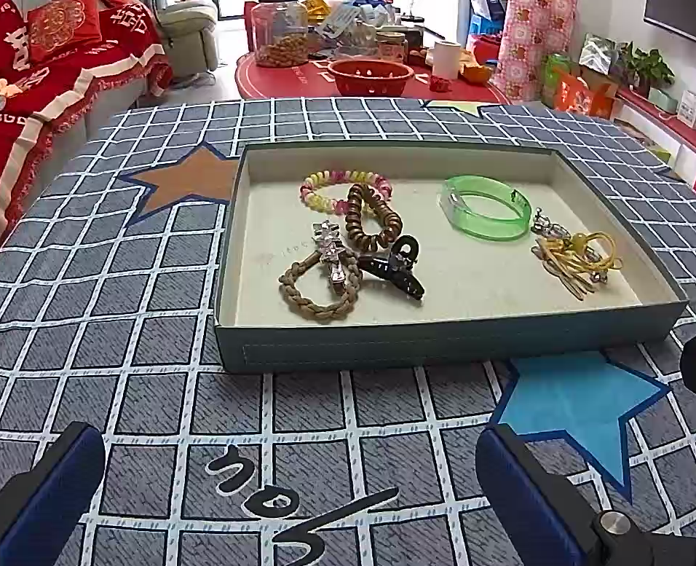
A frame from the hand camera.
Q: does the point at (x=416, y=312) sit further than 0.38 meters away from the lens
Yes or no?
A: no
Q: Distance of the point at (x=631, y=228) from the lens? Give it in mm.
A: 292 millimeters
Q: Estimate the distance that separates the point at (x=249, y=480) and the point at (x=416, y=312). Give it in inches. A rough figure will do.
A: 5 inches
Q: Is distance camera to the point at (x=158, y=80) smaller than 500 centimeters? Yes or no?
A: yes
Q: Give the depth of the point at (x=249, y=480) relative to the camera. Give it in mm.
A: 178 millimeters
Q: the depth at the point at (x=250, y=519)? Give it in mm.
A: 165 millimeters
